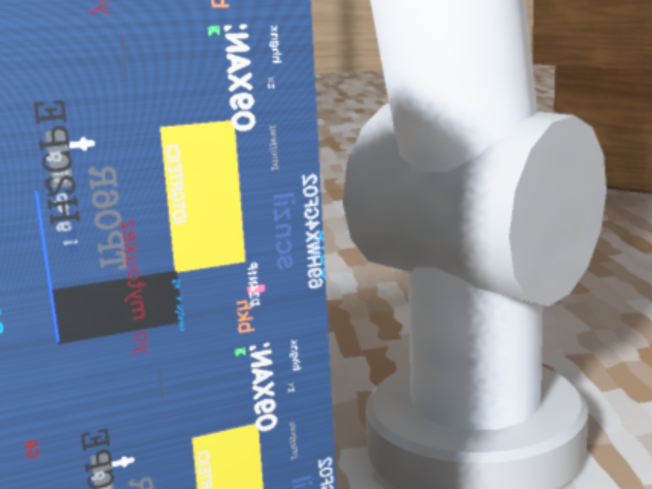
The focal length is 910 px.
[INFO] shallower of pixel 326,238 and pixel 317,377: Pixel 317,377
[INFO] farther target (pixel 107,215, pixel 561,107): Pixel 561,107
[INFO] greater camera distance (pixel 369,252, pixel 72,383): Pixel 369,252
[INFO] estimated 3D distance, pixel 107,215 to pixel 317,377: 0.093 metres
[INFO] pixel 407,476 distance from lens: 0.513 metres
